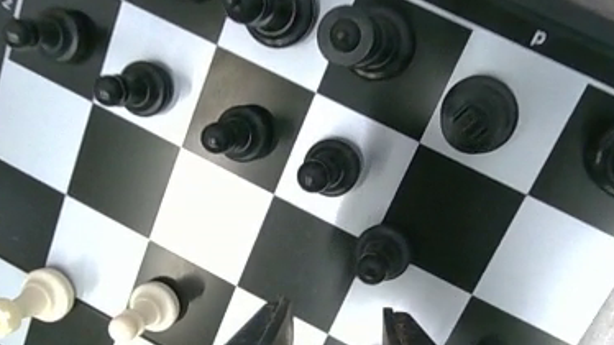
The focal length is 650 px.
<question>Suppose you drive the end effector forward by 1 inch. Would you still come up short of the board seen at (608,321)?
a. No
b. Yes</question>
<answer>a</answer>
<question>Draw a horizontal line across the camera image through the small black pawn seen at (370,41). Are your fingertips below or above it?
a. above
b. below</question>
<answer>b</answer>
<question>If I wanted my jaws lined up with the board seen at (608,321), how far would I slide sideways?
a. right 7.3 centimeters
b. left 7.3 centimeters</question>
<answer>a</answer>
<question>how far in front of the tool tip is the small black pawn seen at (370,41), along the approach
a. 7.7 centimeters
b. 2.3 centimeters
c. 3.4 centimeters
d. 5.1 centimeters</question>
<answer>c</answer>
